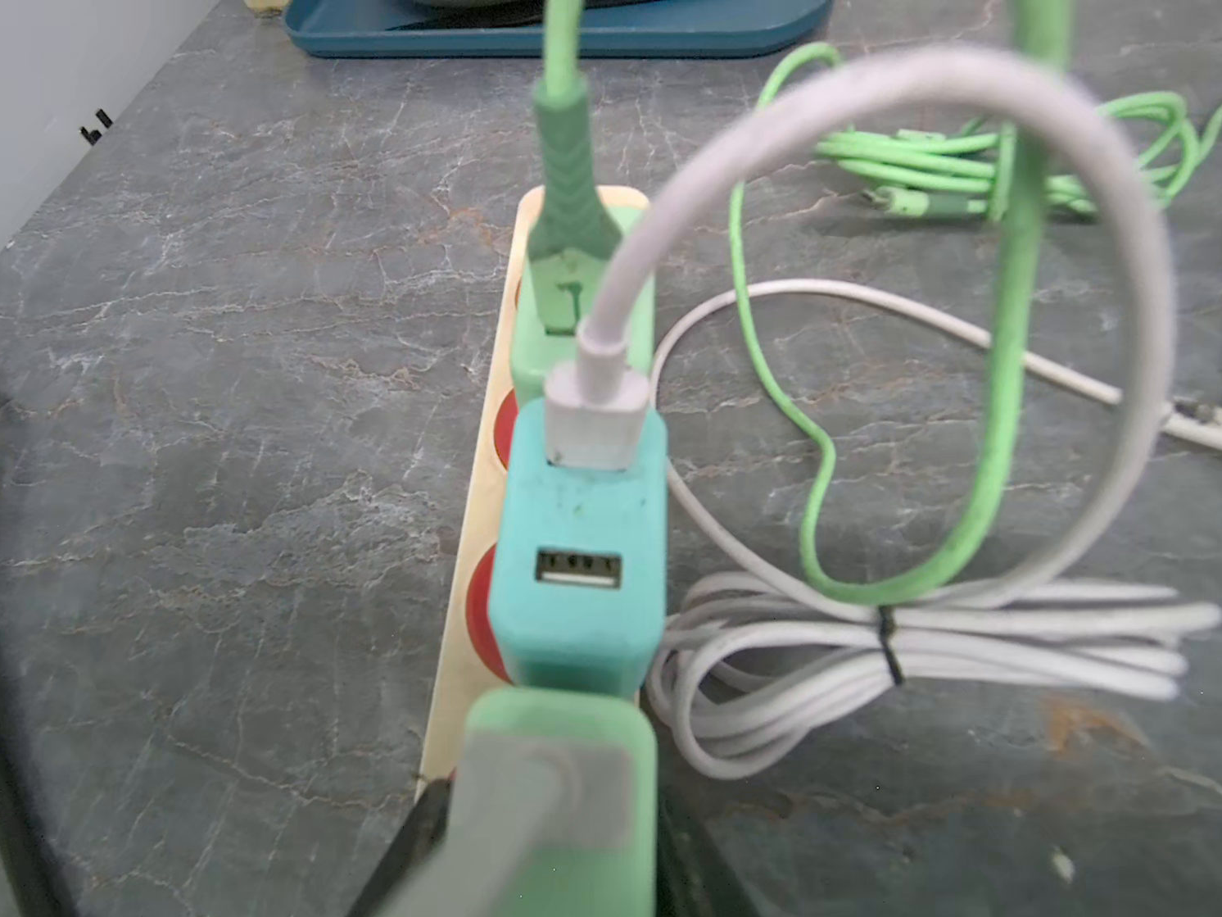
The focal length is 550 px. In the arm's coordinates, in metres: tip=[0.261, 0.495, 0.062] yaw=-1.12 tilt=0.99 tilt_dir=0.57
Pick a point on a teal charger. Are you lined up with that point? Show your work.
Teal charger: at (579, 614)
Going straight down, the gripper lands at: (591, 810)
Gap right in the picture ≈ 0.009 m, ignoring height (the point only appears left of the landing spot because of the viewpoint)
Gap up in the picture ≈ 0.020 m
Picture right, in the arm's axes = (cos(yaw), sin(yaw)) = (cos(-1.12), sin(-1.12)) = (0.436, -0.900)
Picture up, in the arm's axes = (-sin(yaw), cos(yaw)) = (0.900, 0.436)
Move = gap right × picture right + gap up × picture up = 0.009 × (0.436, -0.900) + 0.020 × (0.900, 0.436) = (0.022, 0.001) m
Goal = tip + move = (0.261, 0.495) + (0.022, 0.001) = (0.283, 0.496) m
Length of the move = √(0.022² + 0.001²) = 0.022 m
Lined up (within 0.02 m)? 0.022 ≥ 0.02, so no
